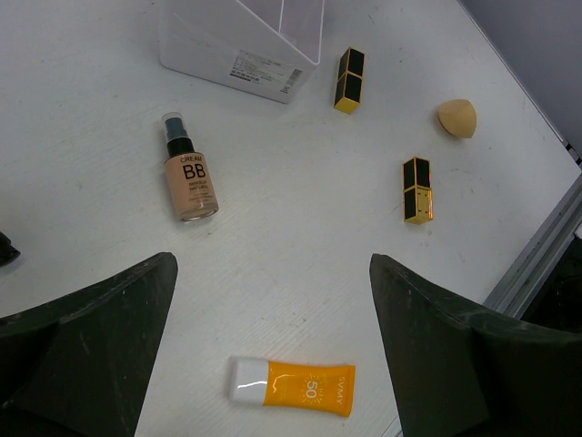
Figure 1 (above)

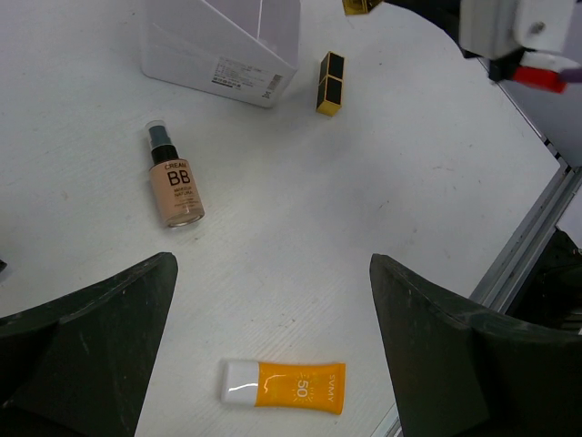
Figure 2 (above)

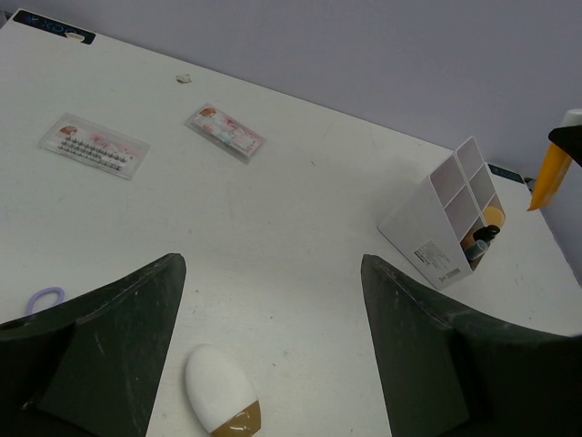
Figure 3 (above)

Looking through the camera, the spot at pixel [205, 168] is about 52.6 cm away.
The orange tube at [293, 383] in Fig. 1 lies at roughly 30.2 cm from the camera.
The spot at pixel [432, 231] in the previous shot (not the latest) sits 43.9 cm from the camera.
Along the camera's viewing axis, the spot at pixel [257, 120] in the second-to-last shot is 39.2 cm out.
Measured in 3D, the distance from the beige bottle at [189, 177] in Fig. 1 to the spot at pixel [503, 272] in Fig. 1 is 39.8 cm.
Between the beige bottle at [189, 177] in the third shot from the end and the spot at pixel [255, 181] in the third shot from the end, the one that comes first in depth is the beige bottle at [189, 177] in the third shot from the end.
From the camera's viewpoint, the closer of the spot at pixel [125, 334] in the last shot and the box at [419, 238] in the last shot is the spot at pixel [125, 334] in the last shot.
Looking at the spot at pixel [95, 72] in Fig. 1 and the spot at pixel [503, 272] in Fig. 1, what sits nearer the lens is the spot at pixel [95, 72] in Fig. 1.
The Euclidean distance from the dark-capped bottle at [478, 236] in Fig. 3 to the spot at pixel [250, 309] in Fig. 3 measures 36.7 cm.
